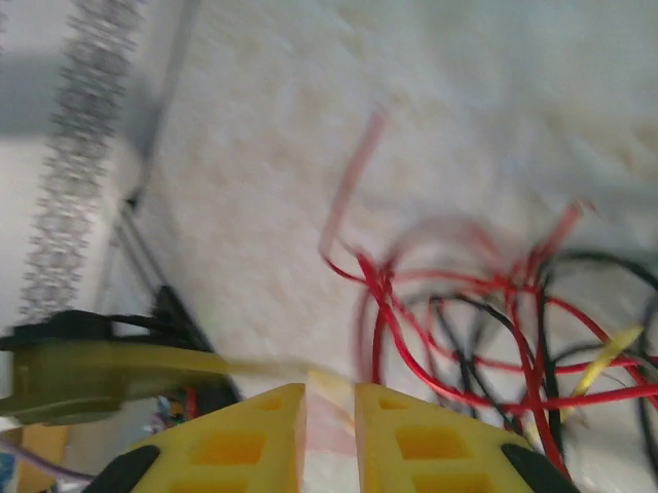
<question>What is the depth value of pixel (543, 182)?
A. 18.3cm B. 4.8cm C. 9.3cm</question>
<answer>A.</answer>
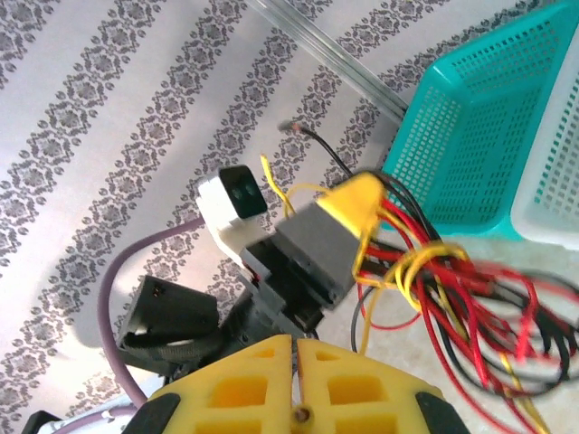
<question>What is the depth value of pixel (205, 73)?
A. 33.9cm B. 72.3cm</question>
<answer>B.</answer>
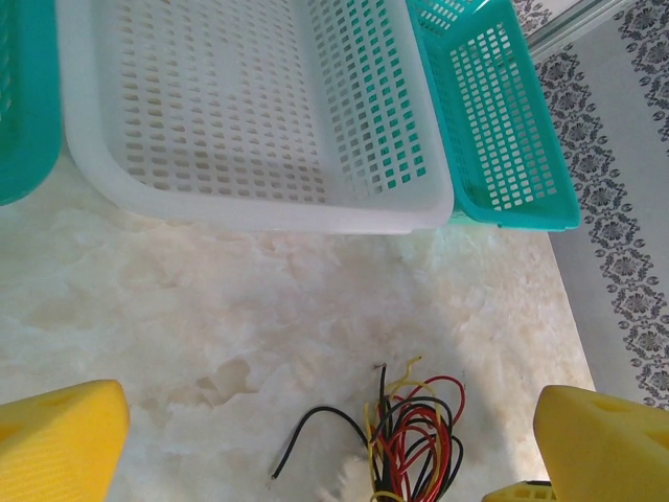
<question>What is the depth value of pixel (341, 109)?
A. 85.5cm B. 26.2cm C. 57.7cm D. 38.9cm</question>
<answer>D.</answer>
